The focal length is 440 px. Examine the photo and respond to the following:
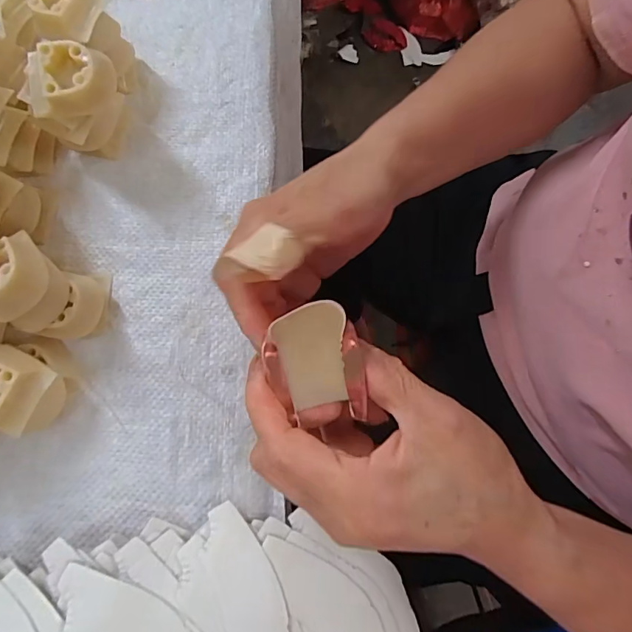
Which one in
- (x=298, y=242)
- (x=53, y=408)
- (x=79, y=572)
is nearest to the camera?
(x=298, y=242)

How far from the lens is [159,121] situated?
293 millimetres

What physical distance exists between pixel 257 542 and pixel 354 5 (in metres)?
1.273

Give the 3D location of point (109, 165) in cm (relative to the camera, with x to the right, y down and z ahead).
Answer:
(-14.5, -10.6, 28.9)

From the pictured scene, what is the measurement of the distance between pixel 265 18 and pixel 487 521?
1.123 ft

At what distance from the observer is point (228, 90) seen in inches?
11.59

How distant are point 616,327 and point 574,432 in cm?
7.4

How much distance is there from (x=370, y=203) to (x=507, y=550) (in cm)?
15.0

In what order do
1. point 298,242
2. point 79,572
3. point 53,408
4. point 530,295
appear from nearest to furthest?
1. point 298,242
2. point 79,572
3. point 53,408
4. point 530,295

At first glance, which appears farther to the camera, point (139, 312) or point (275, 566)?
point (139, 312)

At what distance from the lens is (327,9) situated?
1.088m

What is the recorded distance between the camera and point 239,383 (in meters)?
0.267

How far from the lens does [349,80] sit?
108.8 cm

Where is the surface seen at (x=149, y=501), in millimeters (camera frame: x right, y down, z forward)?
(-95, 103, 256)

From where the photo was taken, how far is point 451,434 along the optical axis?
17.8 cm

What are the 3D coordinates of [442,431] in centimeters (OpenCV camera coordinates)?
(4.9, 4.3, 17.9)

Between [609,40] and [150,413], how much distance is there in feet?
1.094

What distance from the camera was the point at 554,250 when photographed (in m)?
0.268

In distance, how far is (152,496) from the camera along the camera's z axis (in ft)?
0.842

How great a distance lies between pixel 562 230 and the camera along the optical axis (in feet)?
0.872

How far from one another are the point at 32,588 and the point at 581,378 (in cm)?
31.0

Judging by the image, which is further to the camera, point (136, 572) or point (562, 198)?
point (562, 198)

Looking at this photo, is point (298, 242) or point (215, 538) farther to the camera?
point (215, 538)
